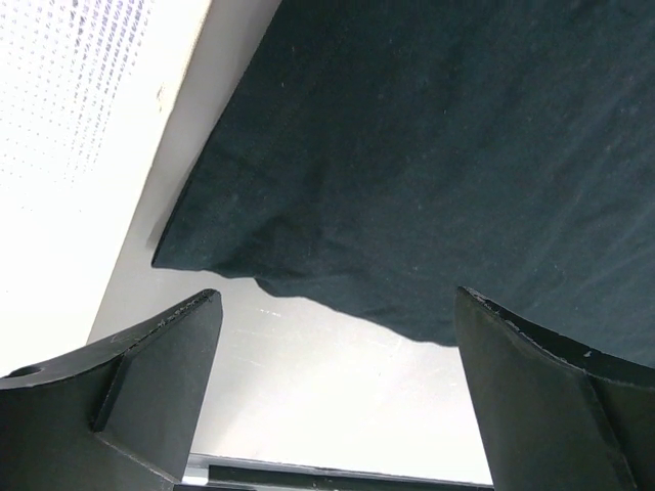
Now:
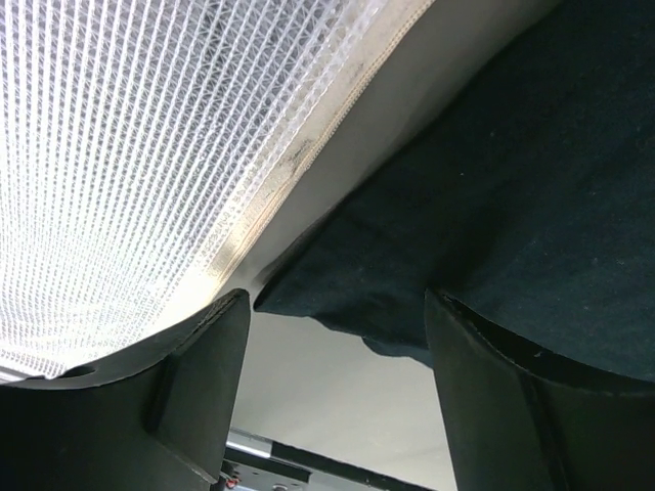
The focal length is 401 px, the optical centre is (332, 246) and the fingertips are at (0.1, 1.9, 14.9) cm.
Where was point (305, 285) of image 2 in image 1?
[192, 225]
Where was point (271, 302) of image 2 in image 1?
[166, 251]
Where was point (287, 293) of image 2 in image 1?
[178, 237]
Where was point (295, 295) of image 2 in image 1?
[186, 237]
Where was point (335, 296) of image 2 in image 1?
[220, 233]
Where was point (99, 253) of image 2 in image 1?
out of view
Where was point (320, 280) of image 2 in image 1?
[204, 217]
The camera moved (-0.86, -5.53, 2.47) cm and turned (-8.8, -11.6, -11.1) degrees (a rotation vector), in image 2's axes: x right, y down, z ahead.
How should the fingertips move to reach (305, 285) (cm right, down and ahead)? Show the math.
Same point in image 1: (192, 225)
Lens distortion: small
Corrected for the turn = (192, 225) rotated by (8.8, 11.6, 11.1) degrees = (288, 146)
Shift in y = 146 − 285 = -139 px
Pixels from centre = 146 − 246 = -100 px
Depth = (focal length × move down − pixels from centre × move ahead) / shift = (401 × (-5.53) − (-100) × 2.47) / (-139) = (-2217.53 − (-247)) / (-139) = -1970.53 / (-139) = 14.2 cm
Right of the camera = (x − centre x) × depth / focal length = (305 − 332) × 14.2 / 401 = -1.0 cm
Down from the camera = (y − centre y) × depth / focal length = (285 − 246) × 14.2 / 401 = 1.4 cm
Offset = (right, down, depth) − fingertips = (-1.0, 1.4, 14.2) − (0.1, 1.9, 14.9) = (-1.1, -0.5, -0.7) cm
Would the fingertips close on that exact spot? yes
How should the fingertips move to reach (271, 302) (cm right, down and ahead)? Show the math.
Same point in image 1: (166, 251)
Lens distortion: small
Corrected for the turn = (166, 251) rotated by (8.8, 11.6, 11.1) degrees = (261, 168)
Shift in y = 168 − 302 = -134 px
Pixels from centre = 168 − 246 = -78 px
Depth = (focal length × move down − pixels from centre × move ahead) / shift = (401 × (-5.53) − (-78) × 2.47) / (-134) = (-2217.53 − (-192.66)) / (-134) = -2024.87 / (-134) = 15.1 cm
Right of the camera = (x − centre x) × depth / focal length = (271 − 332) × 15.1 / 401 = -2.3 cm
Down from the camera = (y − centre y) × depth / focal length = (302 − 246) × 15.1 / 401 = 2.1 cm
Offset = (right, down, depth) − fingertips = (-2.3, 2.1, 15.1) − (0.1, 1.9, 14.9) = (-2.4, 0.2, 0.2) cm
Would the fingertips close on that exact spot? maybe
